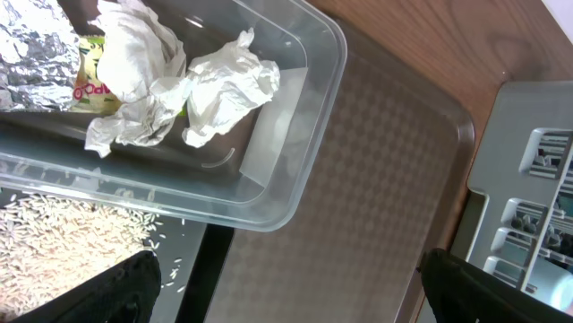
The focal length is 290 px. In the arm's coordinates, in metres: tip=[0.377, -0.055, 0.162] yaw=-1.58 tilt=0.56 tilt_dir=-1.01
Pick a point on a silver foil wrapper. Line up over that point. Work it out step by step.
Silver foil wrapper: pixel (38, 37)
Going straight down, the gripper lands at: (214, 193)
Gap right in the picture ~ -0.088 m
Gap up in the picture ~ 0.091 m
Picture right, in the arm's axes = (cos(yaw), sin(yaw)) = (cos(-1.58), sin(-1.58)) = (-0.009, -1.000)
Picture up, in the arm's axes = (-sin(yaw), cos(yaw)) = (1.000, -0.009)
Move = gap right * picture right + gap up * picture up = -0.088 * (-0.009, -1.000) + 0.091 * (1.000, -0.009) = (0.092, 0.087) m
New position = tip + move = (0.377, -0.055) + (0.092, 0.087) = (0.469, 0.032) m
Distance to move = sqrt(0.092**2 + 0.087**2) = 0.127 m
Already lined up (within 0.02 m)? 0.127 >= 0.02, so no
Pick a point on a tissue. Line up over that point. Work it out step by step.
Tissue: pixel (234, 80)
Going straight down, the gripper lands at: (214, 193)
Gap right in the picture ~ 0.017 m
Gap up in the picture ~ 0.069 m
Picture right, in the arm's axes = (cos(yaw), sin(yaw)) = (cos(-1.58), sin(-1.58)) = (-0.009, -1.000)
Picture up, in the arm's axes = (-sin(yaw), cos(yaw)) = (1.000, -0.009)
Move = gap right * picture right + gap up * picture up = 0.017 * (-0.009, -1.000) + 0.069 * (1.000, -0.009) = (0.069, -0.018) m
New position = tip + move = (0.377, -0.055) + (0.069, -0.018) = (0.446, -0.073) m
Distance to move = sqrt(0.069**2 + (-0.018)**2) = 0.071 m
Already lined up (within 0.02 m)? 0.071 >= 0.02, so no
